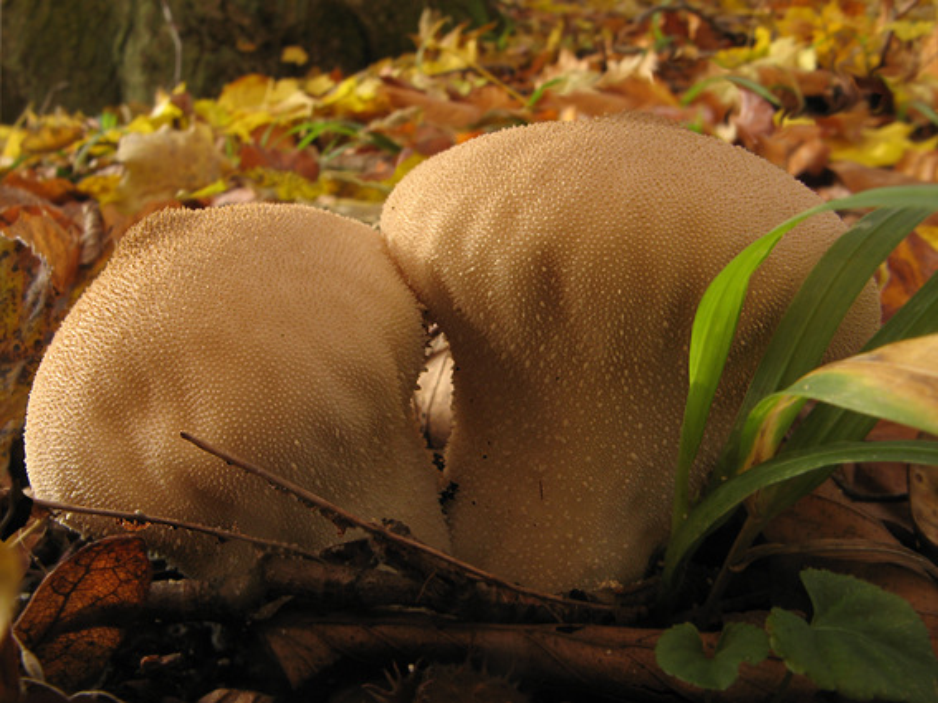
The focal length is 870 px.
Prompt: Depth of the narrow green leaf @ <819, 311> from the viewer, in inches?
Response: ~4.4 in

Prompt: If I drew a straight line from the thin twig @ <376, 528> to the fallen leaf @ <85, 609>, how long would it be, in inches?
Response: ~1.4 in

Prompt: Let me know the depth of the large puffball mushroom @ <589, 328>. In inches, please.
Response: ~4.7 in

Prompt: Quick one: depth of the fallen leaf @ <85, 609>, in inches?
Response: ~4.2 in

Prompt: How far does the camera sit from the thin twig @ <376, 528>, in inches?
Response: ~4.4 in

